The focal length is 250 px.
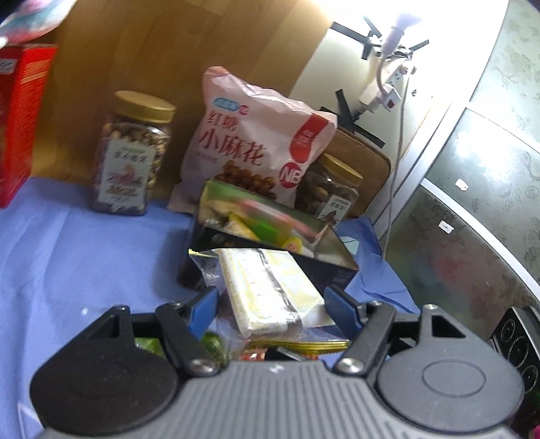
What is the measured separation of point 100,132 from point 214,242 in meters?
0.265

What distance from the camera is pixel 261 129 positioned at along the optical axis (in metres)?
0.347

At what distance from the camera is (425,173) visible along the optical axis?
1.907ft

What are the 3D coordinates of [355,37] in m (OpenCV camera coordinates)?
(0.152, -0.372, 0.358)

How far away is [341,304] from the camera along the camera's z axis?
0.122m

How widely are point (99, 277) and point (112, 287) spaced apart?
18 millimetres

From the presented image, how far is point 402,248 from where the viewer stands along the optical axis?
24.67 inches

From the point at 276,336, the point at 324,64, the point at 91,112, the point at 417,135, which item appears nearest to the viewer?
the point at 276,336

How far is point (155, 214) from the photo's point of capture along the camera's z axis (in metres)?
0.344

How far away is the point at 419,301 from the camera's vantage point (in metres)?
0.568

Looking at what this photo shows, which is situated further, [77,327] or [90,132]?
[90,132]

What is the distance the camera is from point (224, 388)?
0.051 metres

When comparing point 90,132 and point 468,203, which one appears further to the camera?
point 468,203

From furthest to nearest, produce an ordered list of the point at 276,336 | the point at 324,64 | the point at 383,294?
the point at 383,294 > the point at 324,64 > the point at 276,336

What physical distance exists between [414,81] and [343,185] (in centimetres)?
37.7

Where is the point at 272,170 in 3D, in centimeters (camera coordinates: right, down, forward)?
(-0.5, -9.4, 37.8)

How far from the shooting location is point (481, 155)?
456 millimetres

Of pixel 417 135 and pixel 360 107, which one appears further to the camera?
pixel 417 135

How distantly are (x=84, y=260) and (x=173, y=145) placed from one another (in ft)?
0.761

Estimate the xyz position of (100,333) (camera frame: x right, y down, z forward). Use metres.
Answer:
(-0.065, 0.037, 0.070)

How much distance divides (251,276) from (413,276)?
23.11 inches

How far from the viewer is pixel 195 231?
9.12 inches

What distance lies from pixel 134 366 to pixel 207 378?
0.021m
